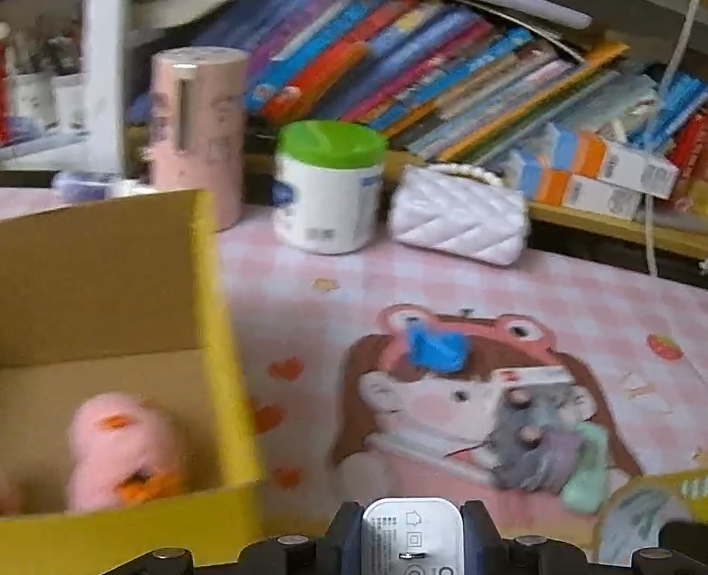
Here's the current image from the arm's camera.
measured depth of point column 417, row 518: 5 inches
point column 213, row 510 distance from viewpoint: 6 inches
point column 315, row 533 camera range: 11 inches
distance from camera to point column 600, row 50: 22 inches
